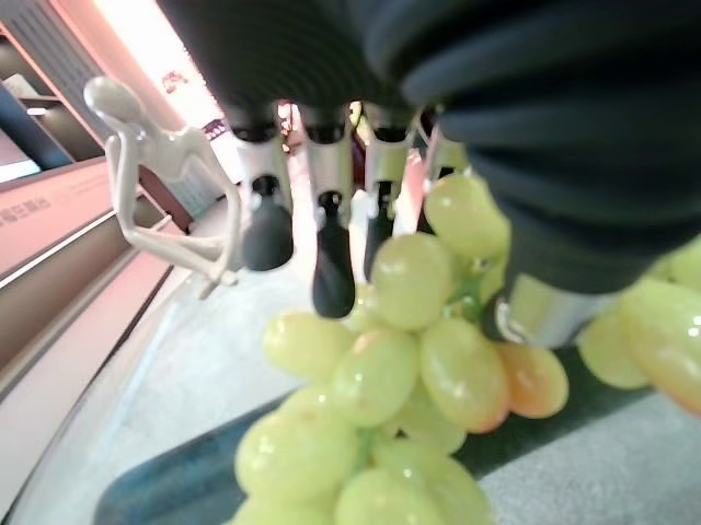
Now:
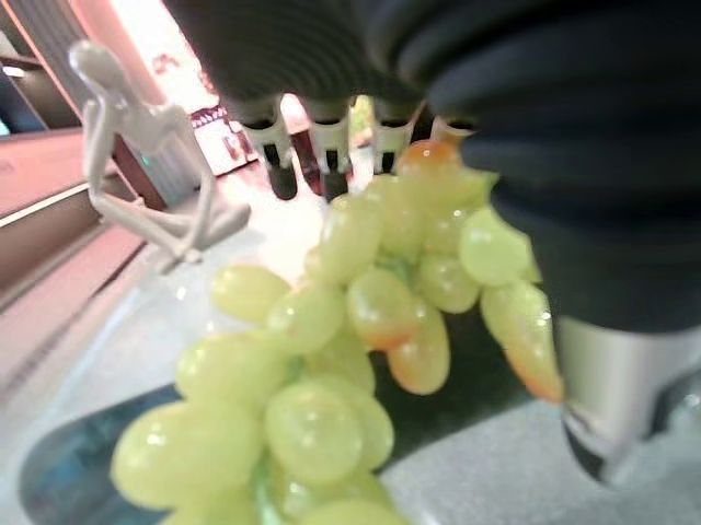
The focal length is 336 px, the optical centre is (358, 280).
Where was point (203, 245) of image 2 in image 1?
[237, 265]
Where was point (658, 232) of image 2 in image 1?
on the gripper
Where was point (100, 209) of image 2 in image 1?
[133, 242]
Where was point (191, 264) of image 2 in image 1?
[227, 286]
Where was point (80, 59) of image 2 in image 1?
[96, 97]
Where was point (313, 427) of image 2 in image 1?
out of view
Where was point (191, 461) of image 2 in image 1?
out of view
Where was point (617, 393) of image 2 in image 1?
out of view
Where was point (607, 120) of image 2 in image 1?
on the gripper
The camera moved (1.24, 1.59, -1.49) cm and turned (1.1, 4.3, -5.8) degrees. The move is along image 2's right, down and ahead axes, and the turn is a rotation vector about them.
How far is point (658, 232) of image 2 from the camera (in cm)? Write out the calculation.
Same point in image 1: it moves with the camera, so can't triangulate
Depth ≈ 4.3 cm
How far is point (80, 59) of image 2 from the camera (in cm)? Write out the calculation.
Same point in image 1: (96, 97)
Lens distortion: small
Without the rotation = (96, 97) rotated by (-1.1, -4.3, 5.8) degrees = (77, 66)
Parallax in y = 66 - 59 = 7 px, too small to triangulate
Depth ≈ 28.8 cm
